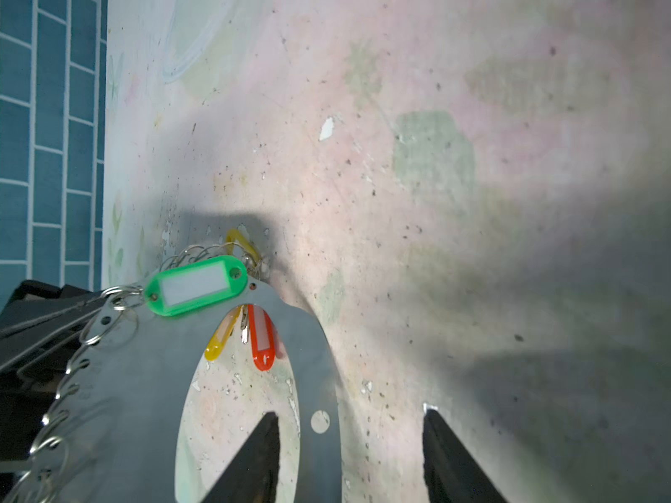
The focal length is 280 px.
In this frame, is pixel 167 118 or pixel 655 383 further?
pixel 167 118

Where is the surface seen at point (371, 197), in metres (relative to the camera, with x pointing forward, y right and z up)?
(0.136, 0.018, 0.024)

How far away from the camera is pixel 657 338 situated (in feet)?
0.234

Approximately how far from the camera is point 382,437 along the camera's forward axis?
0.126 metres

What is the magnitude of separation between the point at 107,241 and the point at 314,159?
514mm

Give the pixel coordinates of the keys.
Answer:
(244, 333)

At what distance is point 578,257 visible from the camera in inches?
3.28

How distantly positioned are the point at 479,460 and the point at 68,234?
2.348 ft

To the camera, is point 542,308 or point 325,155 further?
point 325,155

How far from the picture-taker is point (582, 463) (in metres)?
0.080

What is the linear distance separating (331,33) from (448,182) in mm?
108

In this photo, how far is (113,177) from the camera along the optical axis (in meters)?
0.491

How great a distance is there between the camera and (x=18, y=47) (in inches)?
20.03

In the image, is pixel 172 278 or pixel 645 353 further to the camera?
pixel 172 278

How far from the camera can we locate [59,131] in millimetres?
541

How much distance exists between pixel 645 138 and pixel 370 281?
0.100 metres

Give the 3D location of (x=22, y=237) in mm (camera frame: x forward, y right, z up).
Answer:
(508, -532, 23)

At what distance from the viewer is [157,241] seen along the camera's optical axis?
337 millimetres
